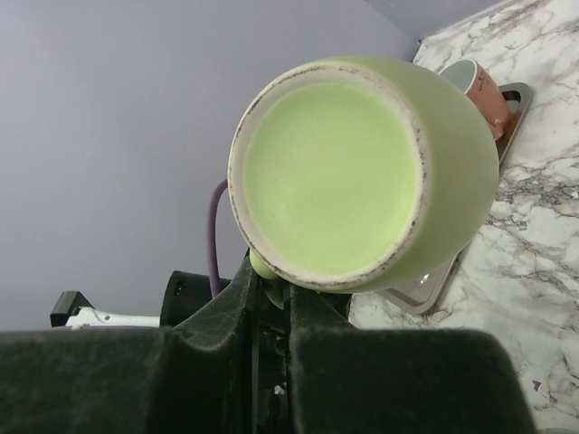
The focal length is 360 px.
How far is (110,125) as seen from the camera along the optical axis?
67.0 cm

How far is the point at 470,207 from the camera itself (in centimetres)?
9.2

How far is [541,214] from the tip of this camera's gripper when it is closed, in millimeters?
372

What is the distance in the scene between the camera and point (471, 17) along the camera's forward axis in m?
0.656

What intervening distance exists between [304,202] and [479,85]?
43.6cm

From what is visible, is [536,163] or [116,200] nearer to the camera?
[536,163]

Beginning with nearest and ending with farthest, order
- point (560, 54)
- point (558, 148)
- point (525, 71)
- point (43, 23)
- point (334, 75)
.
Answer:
1. point (334, 75)
2. point (558, 148)
3. point (560, 54)
4. point (525, 71)
5. point (43, 23)

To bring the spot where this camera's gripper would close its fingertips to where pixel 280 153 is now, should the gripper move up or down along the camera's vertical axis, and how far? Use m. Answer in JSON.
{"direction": "up", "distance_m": 0.036}

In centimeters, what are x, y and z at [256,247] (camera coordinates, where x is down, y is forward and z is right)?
(0.7, 9.4, -0.9)

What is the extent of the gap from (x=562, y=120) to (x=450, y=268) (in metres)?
0.219

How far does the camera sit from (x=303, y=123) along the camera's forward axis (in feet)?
0.273

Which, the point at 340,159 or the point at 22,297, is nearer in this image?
the point at 340,159

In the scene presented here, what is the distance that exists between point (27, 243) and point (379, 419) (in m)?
0.813

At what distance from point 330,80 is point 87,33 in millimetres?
732

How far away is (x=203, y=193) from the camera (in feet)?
2.465

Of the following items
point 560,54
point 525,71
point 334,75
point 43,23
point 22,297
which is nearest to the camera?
point 334,75

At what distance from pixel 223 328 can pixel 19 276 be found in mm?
786

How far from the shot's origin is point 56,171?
25.79 inches

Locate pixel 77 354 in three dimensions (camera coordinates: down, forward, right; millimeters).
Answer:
(13, 33, -20)

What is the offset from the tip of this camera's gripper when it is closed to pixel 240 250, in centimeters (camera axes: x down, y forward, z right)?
(4.9, 64.9, -11.1)

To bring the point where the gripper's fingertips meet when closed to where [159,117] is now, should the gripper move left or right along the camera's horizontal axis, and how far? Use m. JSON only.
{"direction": "left", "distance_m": 0.255}

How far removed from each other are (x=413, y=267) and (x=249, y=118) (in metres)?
0.056

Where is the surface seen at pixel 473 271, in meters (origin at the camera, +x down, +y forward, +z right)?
(0.065, 0.436, 0.224)

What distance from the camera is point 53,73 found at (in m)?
0.623

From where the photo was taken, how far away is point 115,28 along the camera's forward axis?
0.641m

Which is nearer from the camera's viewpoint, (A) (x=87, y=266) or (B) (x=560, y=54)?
(B) (x=560, y=54)

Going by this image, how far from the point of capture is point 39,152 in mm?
639
